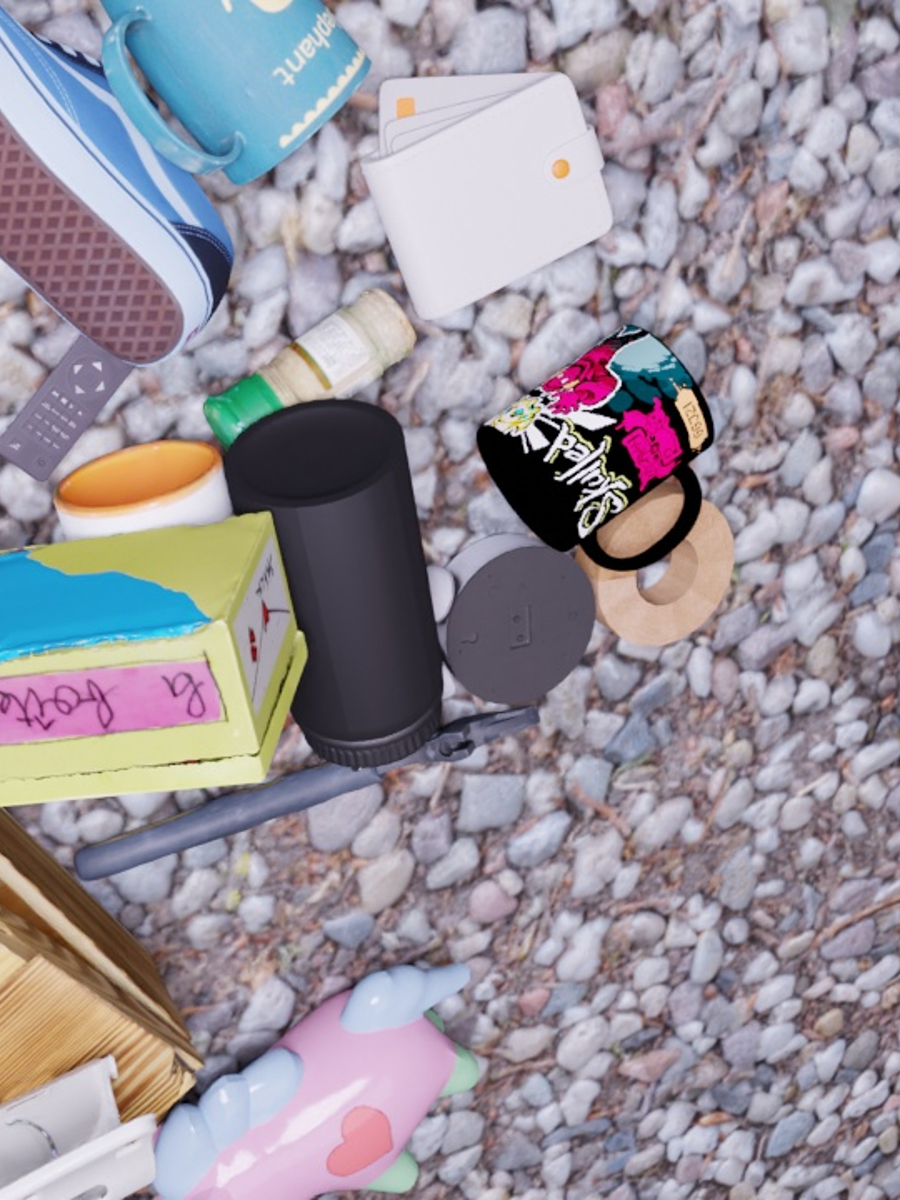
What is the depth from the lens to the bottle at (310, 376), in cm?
77.0
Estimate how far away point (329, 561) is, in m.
0.73
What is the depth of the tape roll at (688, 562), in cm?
90.2
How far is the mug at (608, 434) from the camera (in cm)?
82.8
